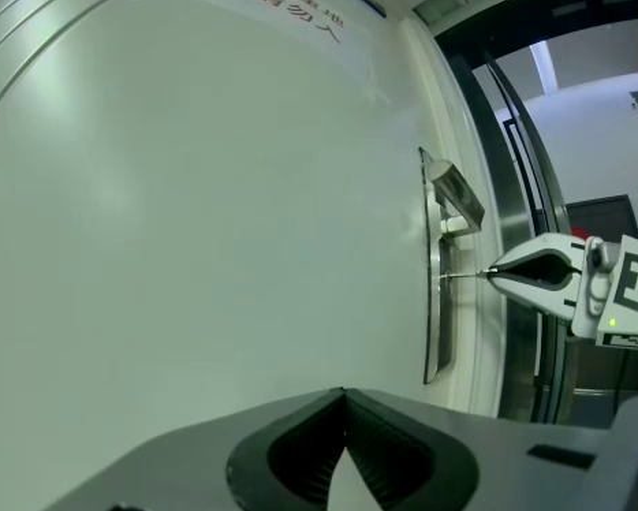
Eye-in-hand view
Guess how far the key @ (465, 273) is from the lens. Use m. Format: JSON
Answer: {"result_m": 0.268}
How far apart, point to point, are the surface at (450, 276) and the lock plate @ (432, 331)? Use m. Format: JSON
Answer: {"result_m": 0.084}
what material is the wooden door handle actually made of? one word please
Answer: metal
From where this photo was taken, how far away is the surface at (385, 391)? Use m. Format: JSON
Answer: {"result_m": 0.164}
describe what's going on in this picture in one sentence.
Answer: a white robot gripper on the right holds a thin metal piece up to the lock plate below the handle of a pale door, with another dark gripper at the bottom of the view.
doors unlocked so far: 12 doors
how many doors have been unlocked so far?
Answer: 12 doors have been unlocked so far.
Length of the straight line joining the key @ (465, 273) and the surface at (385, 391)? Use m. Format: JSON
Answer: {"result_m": 0.219}
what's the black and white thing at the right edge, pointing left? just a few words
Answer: a robot gripper
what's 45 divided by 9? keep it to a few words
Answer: it's 5
